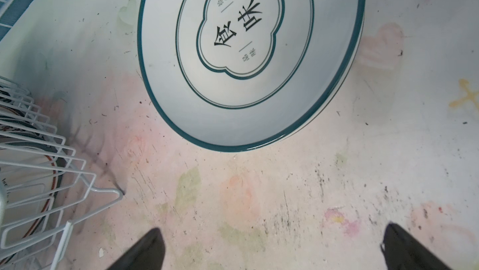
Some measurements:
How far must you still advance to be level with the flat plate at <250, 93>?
Around 11.8 cm
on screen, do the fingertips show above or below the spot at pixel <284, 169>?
Below
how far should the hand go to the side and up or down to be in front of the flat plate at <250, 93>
Left: 1.6 cm / up: 1.1 cm
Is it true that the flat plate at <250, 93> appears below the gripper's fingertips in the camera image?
No
